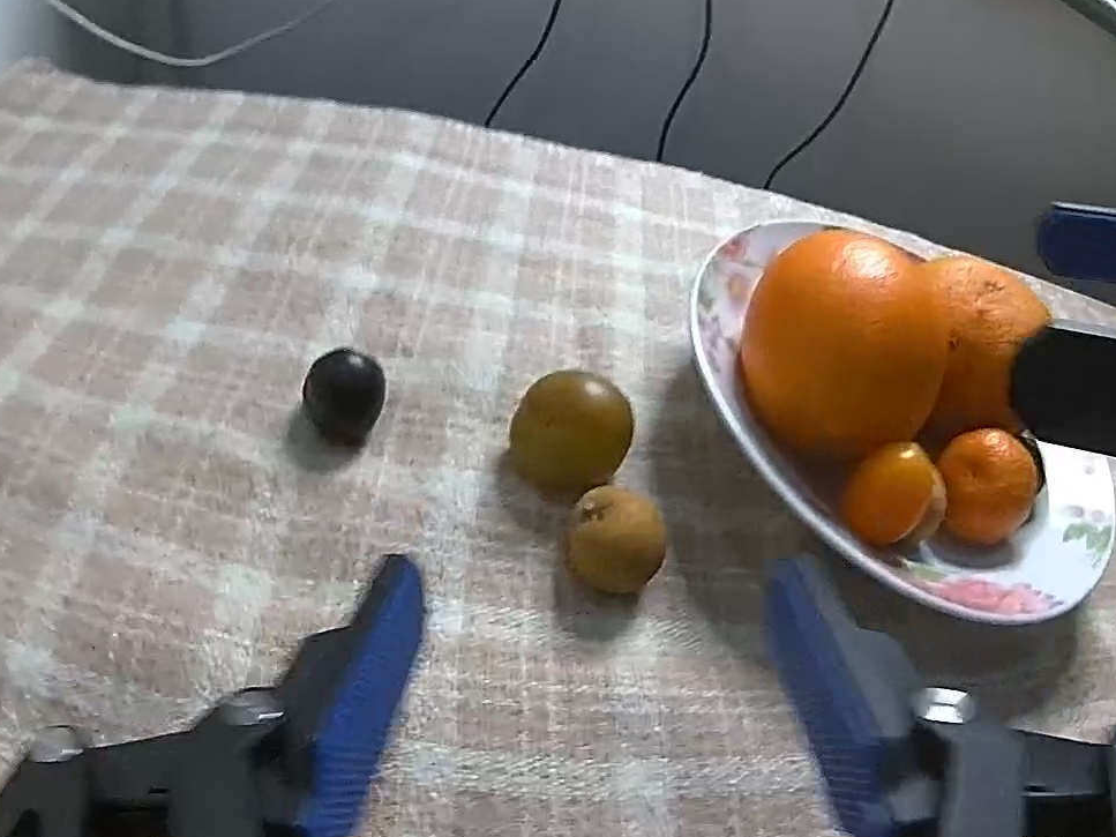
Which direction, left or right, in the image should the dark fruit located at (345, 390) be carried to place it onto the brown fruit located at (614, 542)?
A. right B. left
A
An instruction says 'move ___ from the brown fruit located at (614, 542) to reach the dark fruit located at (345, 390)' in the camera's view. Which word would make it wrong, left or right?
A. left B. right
B
